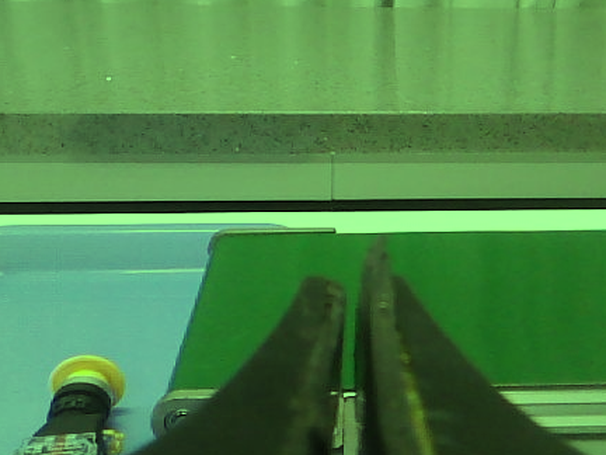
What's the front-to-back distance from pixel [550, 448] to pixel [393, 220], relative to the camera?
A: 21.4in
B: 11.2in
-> A: 21.4in
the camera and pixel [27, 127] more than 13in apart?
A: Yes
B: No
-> A: Yes
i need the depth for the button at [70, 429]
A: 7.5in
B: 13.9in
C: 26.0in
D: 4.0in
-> B: 13.9in
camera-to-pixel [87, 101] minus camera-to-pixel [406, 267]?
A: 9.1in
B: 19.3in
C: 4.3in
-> A: 9.1in
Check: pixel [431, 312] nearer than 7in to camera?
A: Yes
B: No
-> B: No
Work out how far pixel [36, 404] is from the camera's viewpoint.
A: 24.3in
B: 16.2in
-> B: 16.2in
